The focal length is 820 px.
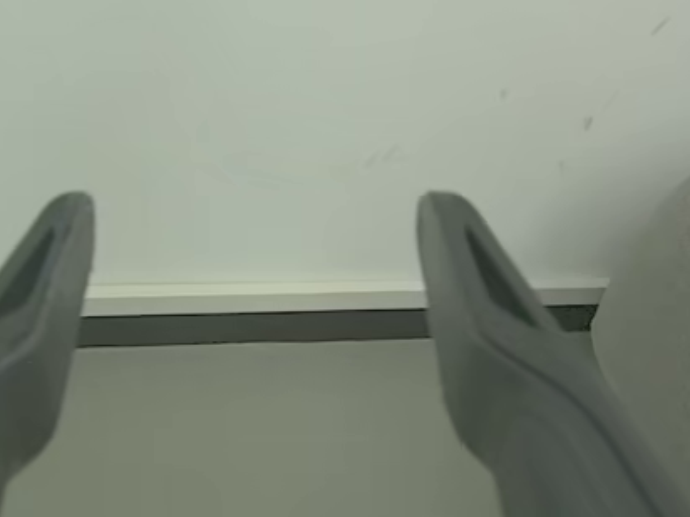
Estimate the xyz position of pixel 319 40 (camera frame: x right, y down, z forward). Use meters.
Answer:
(-0.018, -0.163, 0.606)

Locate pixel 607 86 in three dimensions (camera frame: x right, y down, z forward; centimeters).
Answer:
(22.3, -14.8, 71.3)

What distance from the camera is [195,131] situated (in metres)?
0.627

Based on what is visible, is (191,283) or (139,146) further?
(191,283)

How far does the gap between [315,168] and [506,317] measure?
1.948ft

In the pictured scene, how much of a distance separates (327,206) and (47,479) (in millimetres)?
312

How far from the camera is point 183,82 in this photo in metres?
0.596

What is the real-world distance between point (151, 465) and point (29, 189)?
0.239 m

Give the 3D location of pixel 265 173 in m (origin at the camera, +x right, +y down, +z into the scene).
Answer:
(-0.065, -0.069, 0.672)

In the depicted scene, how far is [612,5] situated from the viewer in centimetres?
66.1

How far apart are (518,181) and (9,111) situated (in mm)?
442

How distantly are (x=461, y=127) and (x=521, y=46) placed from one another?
0.084 m

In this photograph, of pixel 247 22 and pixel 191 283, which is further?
pixel 191 283

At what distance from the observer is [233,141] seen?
64.3cm

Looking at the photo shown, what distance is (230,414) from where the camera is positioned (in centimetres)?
72.1

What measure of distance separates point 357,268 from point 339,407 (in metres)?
0.124

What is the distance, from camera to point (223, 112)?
0.624m

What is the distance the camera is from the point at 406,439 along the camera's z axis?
0.748 metres

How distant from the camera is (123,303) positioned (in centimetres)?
70.7

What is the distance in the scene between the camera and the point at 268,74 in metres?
0.613
